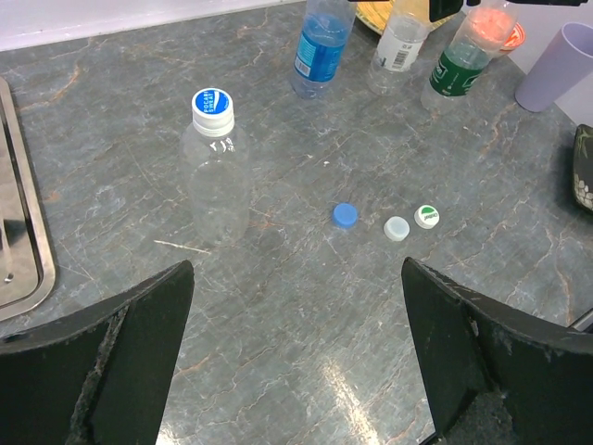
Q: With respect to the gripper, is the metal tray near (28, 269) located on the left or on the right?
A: left
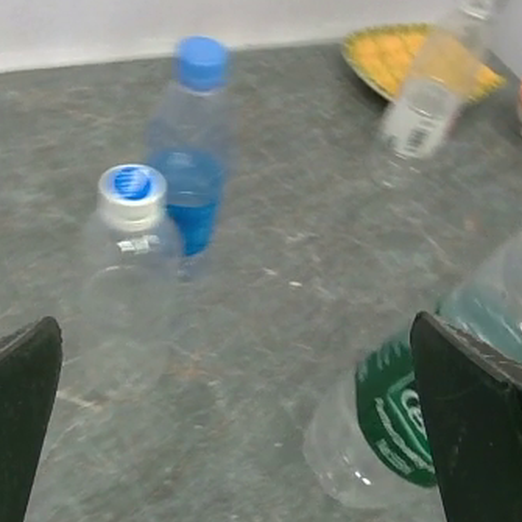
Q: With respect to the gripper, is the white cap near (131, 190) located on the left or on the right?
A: left
